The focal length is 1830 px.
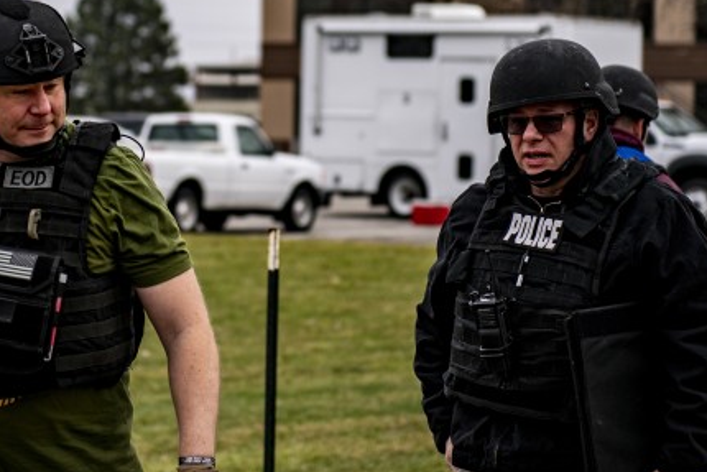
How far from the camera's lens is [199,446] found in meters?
3.87

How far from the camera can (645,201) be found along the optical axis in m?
4.05

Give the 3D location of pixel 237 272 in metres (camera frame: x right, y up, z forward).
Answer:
(-1.14, -0.36, 17.97)

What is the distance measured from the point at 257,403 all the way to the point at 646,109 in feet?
19.8

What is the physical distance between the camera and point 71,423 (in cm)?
385

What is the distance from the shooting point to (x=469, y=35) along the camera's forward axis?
28.1 m

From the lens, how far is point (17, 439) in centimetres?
382

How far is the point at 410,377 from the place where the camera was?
40.4 feet

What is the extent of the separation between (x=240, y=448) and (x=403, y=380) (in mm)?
2382

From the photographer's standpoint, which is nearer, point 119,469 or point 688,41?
point 119,469

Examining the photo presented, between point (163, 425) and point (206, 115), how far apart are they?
14944mm

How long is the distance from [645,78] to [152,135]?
2014cm

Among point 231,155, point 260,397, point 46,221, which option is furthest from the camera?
point 231,155

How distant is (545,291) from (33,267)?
1122 millimetres

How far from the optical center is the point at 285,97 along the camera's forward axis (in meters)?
67.5

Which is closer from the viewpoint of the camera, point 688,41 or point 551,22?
point 551,22

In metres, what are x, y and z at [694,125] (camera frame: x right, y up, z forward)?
(5.63, 1.82, 30.24)

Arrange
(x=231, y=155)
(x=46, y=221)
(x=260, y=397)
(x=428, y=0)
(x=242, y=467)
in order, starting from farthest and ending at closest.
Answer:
(x=428, y=0), (x=231, y=155), (x=260, y=397), (x=242, y=467), (x=46, y=221)

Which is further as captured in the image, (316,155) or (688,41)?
(688,41)

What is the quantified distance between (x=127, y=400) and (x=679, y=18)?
197 ft

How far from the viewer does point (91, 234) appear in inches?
151

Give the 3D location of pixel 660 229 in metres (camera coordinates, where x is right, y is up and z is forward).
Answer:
(0.67, 0.01, 4.00)

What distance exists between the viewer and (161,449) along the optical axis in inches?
396
